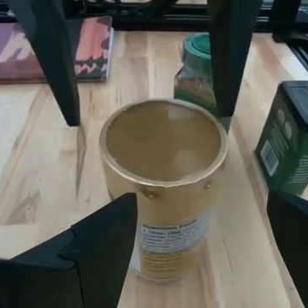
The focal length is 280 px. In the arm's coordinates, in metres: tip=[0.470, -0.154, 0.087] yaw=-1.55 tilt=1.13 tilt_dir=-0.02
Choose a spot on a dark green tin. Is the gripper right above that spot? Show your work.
Dark green tin: at (297, 132)
Where the gripper would land: (182, 296)
Offset right in the picture ≈ 0.078 m
Offset up in the picture ≈ 0.087 m
Picture right, in the arm's axes = (cos(yaw), sin(yaw)) = (cos(-1.55), sin(-1.55)) = (0.021, -1.000)
Picture up, in the arm's axes = (-sin(yaw), cos(yaw)) = (1.000, 0.021)
Move = offset right × picture right + offset up × picture up = 0.078 × (0.021, -1.000) + 0.087 × (1.000, 0.021) = (0.089, -0.076) m
Goal = tip + move = (0.470, -0.154) + (0.089, -0.076) = (0.559, -0.230) m
Length of the move = √(0.089² + (-0.076)²) = 0.117 m
Lined up (within 0.02 m)? 0.117 ≥ 0.02, so no
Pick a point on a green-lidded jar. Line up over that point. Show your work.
Green-lidded jar: at (197, 72)
Where the gripper would land: (182, 296)
Offset right in the picture ≈ 0.004 m
Offset up in the picture ≈ 0.119 m
Picture right, in the arm's axes = (cos(yaw), sin(yaw)) = (cos(-1.55), sin(-1.55)) = (0.021, -1.000)
Picture up, in the arm's axes = (-sin(yaw), cos(yaw)) = (1.000, 0.021)
Move = offset right × picture right + offset up × picture up = 0.004 × (0.021, -1.000) + 0.119 × (1.000, 0.021) = (0.119, -0.002) m
Goal = tip + move = (0.470, -0.154) + (0.119, -0.002) = (0.589, -0.156) m
Length of the move = √(0.119² + (-0.002)²) = 0.119 m
Lined up before moving (within 0.02 m)? 0.119 ≥ 0.02, so no
